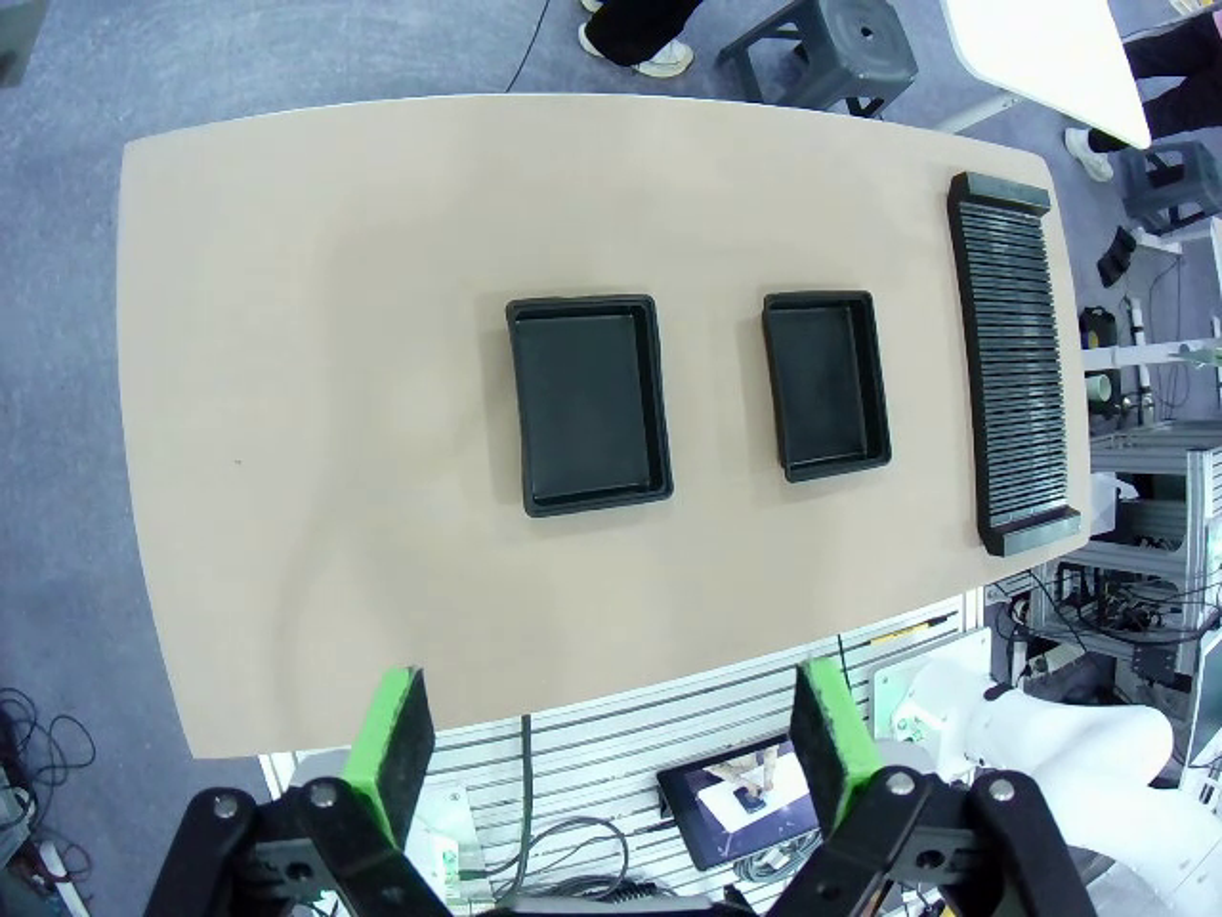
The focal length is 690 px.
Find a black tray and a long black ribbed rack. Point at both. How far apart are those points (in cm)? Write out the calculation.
Black tray: pixel (587, 371), depth ≈ 63.3 cm
Long black ribbed rack: pixel (1024, 514), depth ≈ 78.8 cm
Difference across the image ≈ 58.3 cm
Depth difference = 78.8 - 63.3 = 15.5 cm
Total distance = √(difference across the image² + depth difference²) = √(58.3² + 15.5²) = 60.3 cm
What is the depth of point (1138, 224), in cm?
221.9
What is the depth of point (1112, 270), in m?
2.061
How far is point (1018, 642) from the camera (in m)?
1.956
